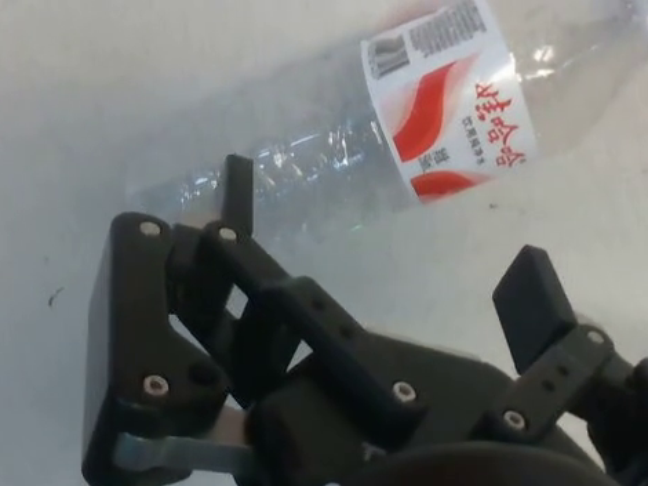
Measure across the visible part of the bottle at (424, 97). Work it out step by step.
Physical span ≈ 6.5 cm
Edge pixels: (397, 28), (461, 190)
Span in the image = √((461 − 397)² + (190 − 28)²) = 174 px
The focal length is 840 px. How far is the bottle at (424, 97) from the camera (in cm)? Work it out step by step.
Distance from the camera = focal length × physical span / span in the image = 840 × 6.5 / 174 = 31.4 cm
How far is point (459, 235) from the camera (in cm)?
40.9
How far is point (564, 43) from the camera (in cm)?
29.1
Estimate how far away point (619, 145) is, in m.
0.375
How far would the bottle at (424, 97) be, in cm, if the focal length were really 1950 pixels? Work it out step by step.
Distance from the camera = focal length × physical span / span in the image = 1950 × 6.5 / 174 = 72.8 cm
